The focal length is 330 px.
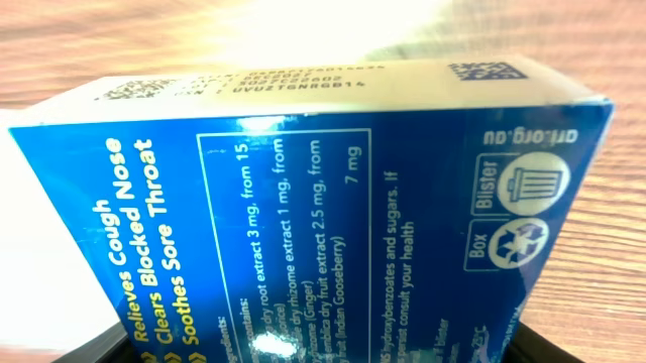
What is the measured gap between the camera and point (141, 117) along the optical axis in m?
0.045

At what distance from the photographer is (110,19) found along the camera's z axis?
22.7cm

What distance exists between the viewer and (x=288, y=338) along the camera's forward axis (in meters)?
0.061

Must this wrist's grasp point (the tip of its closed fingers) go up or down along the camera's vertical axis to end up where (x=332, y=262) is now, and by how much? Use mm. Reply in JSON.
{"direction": "up", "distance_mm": 21}

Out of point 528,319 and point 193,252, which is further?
point 528,319

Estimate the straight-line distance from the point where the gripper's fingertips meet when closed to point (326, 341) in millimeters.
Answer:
34

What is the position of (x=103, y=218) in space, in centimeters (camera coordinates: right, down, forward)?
(-3.5, 0.6, 5.2)

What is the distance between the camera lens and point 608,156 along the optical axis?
213mm

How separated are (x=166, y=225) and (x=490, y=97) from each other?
0.051 m

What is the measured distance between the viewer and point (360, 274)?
0.054 m

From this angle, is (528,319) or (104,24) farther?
(528,319)

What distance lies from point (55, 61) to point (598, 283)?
1.436 feet

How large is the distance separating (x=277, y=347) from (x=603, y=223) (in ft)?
0.866

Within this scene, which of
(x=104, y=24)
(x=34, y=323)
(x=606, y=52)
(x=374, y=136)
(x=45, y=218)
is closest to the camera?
(x=374, y=136)

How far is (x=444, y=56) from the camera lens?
0.680 feet

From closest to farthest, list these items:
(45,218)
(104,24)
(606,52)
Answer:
1. (606,52)
2. (104,24)
3. (45,218)

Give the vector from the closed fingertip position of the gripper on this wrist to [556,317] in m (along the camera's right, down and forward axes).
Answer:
(0.186, 0.073, 0.160)

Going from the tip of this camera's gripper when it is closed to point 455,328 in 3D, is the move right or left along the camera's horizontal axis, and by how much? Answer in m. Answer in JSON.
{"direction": "right", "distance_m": 0.024}

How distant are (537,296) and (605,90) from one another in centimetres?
15.5

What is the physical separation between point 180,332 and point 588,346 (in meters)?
0.329

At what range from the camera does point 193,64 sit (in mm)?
229

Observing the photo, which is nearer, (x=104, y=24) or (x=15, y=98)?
(x=104, y=24)

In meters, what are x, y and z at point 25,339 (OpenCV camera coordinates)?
(-0.311, 0.169, 0.344)

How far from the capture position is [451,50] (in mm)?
206

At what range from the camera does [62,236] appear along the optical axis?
294 millimetres

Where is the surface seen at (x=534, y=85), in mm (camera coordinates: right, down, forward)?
(31, -14, 46)

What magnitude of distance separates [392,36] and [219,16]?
115mm
